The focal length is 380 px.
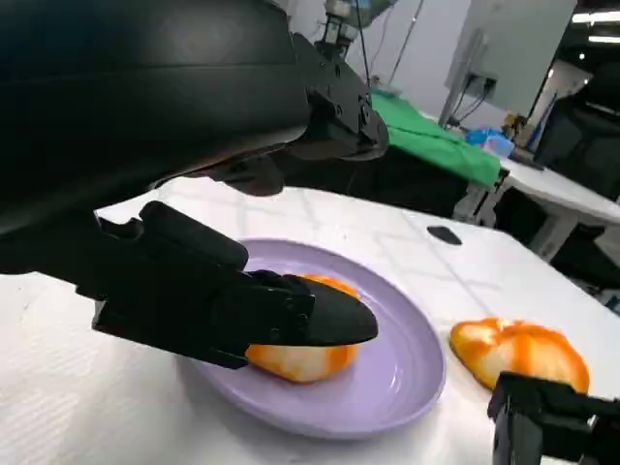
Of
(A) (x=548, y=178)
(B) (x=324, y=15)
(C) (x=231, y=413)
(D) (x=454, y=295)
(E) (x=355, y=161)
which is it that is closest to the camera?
(C) (x=231, y=413)

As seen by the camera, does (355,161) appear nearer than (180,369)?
No

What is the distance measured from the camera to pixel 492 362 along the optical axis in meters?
0.30

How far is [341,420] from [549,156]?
1939mm

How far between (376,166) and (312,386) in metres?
0.68

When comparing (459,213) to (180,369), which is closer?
(180,369)

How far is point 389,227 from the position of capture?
56.7 centimetres

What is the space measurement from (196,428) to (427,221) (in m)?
0.54

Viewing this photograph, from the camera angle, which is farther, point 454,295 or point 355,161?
point 355,161

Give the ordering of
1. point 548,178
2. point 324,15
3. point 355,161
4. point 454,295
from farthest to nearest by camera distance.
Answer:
point 324,15 → point 548,178 → point 355,161 → point 454,295

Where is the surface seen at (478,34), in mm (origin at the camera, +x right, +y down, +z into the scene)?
(570, -702, 1323)

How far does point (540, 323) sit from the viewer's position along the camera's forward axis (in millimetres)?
448

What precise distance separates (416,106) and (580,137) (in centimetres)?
82.3

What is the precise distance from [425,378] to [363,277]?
0.11m

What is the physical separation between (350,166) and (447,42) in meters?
1.57

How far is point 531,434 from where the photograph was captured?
0.533ft

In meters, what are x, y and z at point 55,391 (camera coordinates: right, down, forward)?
(-0.134, 0.082, 0.194)

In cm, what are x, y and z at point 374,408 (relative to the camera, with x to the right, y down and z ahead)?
(3.9, 11.5, 24.9)

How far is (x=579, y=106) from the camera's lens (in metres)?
1.67

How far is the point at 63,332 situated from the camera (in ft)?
0.74

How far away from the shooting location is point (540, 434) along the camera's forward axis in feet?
0.54

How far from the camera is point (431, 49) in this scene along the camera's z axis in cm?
202.0

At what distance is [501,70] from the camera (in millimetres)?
1254
